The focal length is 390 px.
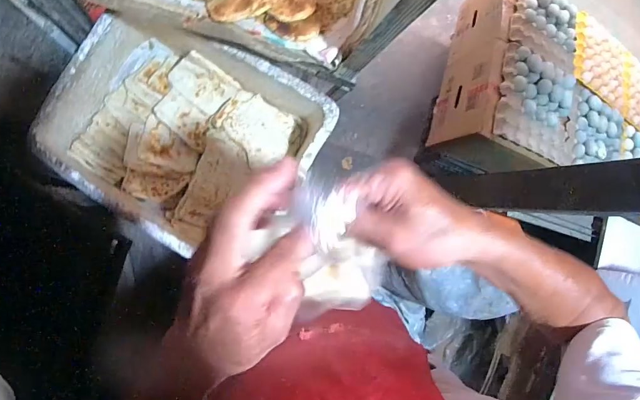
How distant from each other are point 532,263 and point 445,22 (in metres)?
1.489

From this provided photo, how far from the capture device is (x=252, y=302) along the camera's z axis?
0.225 metres

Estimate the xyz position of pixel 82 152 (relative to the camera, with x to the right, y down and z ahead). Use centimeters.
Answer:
(-55.6, -9.7, 76.9)

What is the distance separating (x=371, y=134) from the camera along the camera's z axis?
1467 mm

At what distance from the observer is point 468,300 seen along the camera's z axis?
2.865 feet

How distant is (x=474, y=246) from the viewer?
0.272m

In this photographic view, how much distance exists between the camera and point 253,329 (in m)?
0.233

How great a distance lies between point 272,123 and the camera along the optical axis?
88.7cm

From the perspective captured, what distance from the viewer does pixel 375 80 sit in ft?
4.830

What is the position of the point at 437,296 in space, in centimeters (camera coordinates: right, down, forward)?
(28.4, 24.0, 89.1)

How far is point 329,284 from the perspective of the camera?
415 mm

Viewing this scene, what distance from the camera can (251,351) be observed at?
0.242m

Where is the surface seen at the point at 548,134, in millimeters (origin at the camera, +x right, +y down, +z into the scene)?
(658, -172, 950)

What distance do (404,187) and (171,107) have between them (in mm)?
736

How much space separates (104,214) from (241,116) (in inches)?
15.34
